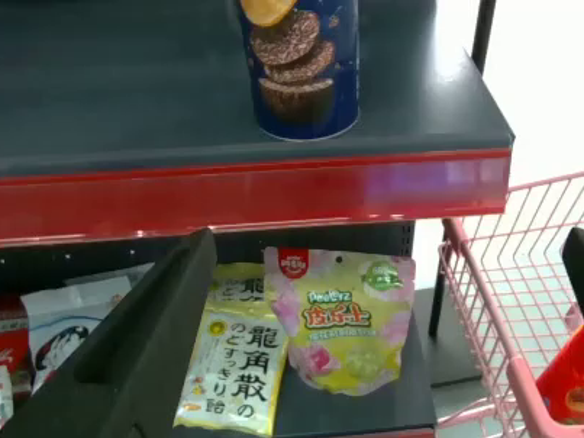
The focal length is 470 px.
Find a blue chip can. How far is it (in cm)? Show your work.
Location: (299, 31)
Edge pixels: (249, 70), (356, 69)
Size in pixels = sqrt((356 - 249)^2 + (70 - 69)^2) = 107 px
True size: about 5.9 cm
Depth = focal length * true size / size in pixels = 470 * 5.9 / 107 = 25.9 cm
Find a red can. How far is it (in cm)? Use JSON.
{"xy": [573, 382], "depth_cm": 41.8}
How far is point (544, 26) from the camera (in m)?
2.78
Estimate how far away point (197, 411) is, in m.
0.59
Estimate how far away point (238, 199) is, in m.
0.28
